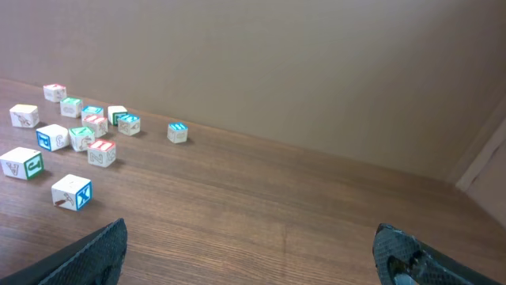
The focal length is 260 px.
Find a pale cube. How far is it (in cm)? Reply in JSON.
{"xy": [21, 161], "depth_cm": 32.9}
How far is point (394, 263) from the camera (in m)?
0.082
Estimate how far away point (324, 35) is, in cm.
54.2
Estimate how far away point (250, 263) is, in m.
0.303
